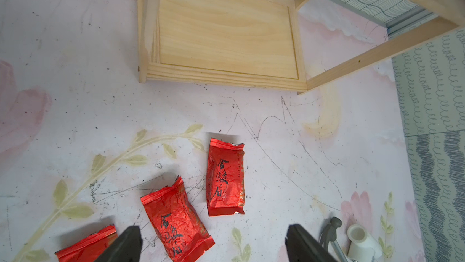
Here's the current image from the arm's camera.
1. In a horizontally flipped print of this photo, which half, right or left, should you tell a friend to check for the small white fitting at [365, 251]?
left
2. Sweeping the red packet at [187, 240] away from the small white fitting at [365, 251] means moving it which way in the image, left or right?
left
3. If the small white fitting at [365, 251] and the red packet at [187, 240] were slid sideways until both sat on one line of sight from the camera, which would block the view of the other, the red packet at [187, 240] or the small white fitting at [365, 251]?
the red packet
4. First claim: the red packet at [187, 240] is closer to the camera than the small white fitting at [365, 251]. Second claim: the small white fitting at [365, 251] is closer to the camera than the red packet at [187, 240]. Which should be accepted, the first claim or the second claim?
the first claim
